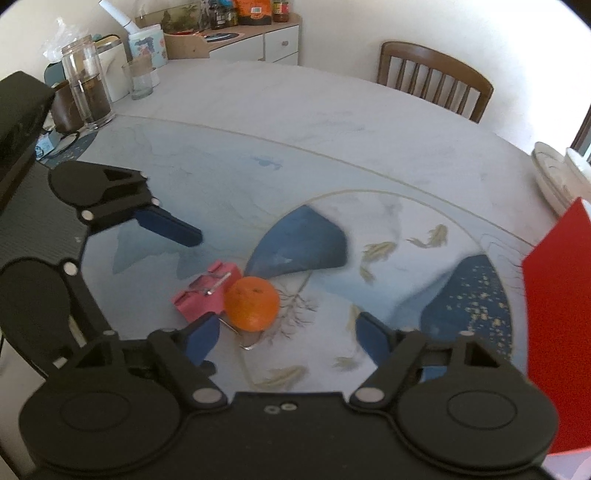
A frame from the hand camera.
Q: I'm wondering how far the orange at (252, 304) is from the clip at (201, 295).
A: Around 1.4 inches.
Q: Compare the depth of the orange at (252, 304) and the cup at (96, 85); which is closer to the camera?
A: The orange.
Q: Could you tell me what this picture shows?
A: A black robotic gripper with blue-tipped fingers is reaching over a marble-patterned table where a small orange fruit sits next to a pinkish-red object with metal wire parts.
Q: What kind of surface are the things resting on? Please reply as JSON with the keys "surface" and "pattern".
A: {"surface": "table", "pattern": "white and blue-grey marble look with fish designs"}
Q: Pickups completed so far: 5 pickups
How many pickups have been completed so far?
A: So far, 5 pickups have been completed.
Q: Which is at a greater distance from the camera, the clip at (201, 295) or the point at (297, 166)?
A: The point at (297, 166).
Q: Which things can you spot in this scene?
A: I can see an orange, a pinkish-red clip-like object, a red box, stacked white dishes, a glass jug, a wooden chair and parts of a black gripper.
